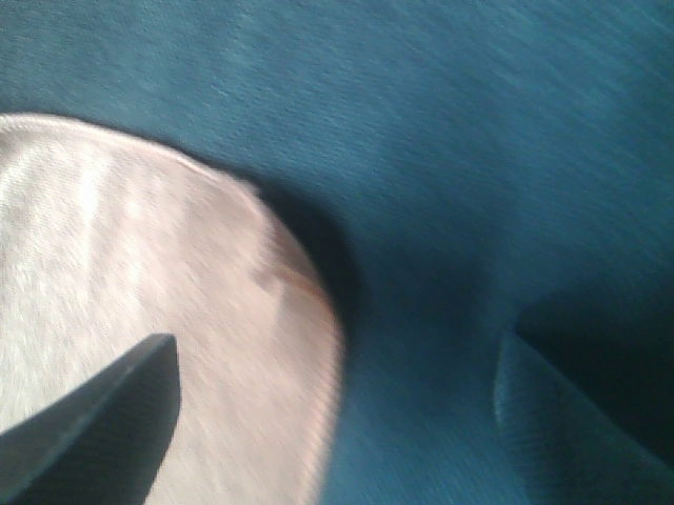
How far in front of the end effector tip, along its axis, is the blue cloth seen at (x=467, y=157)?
16 mm
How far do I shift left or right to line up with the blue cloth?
right 29 mm
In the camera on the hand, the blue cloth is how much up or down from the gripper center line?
up 46 mm
